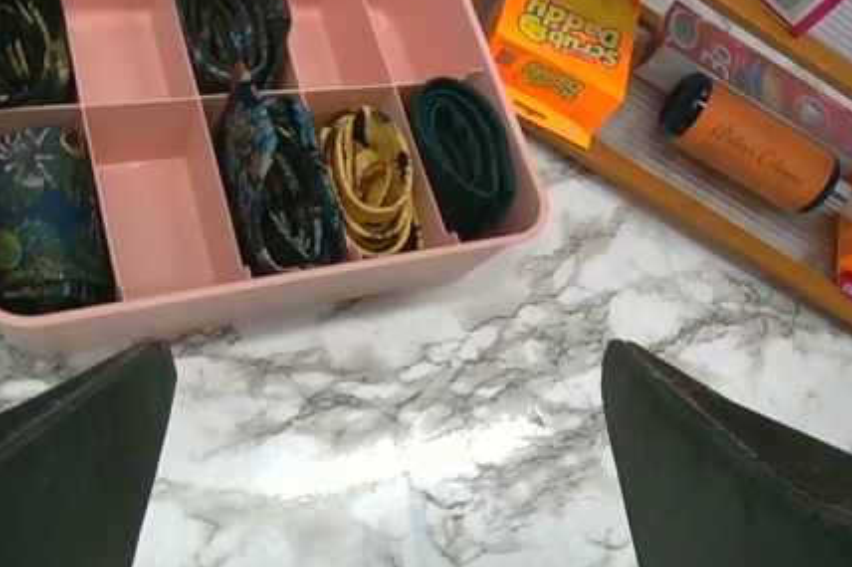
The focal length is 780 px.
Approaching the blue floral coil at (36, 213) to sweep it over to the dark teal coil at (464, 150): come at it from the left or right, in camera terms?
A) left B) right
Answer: A) left
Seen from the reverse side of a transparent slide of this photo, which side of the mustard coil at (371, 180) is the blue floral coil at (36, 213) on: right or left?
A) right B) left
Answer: A) right
